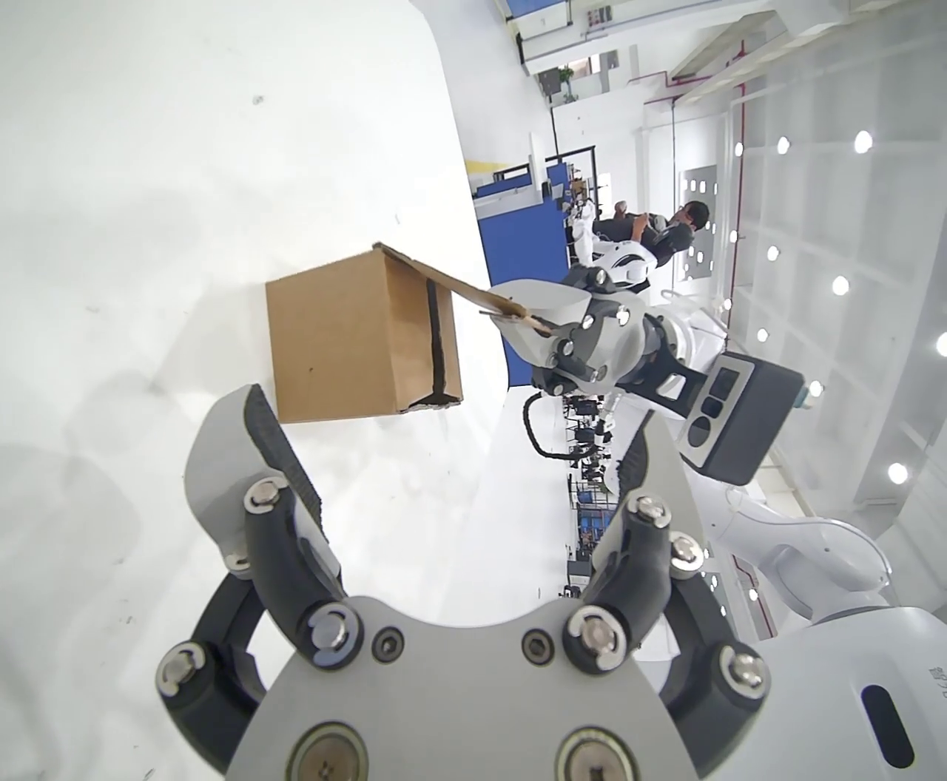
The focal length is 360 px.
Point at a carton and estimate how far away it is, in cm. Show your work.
Position in the image: (348, 349)
Opposite edges: (391, 249), (407, 412)
Span in pixels = sqrt((407 - 391)^2 + (412 - 249)^2) = 164 px
True span: about 8.0 cm
Distance from the camera = focal length * true span / span in pixels = 360 * 8.0 / 164 = 17.6 cm
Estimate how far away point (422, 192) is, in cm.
39.8
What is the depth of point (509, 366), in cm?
131.6
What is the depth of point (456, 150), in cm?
52.2
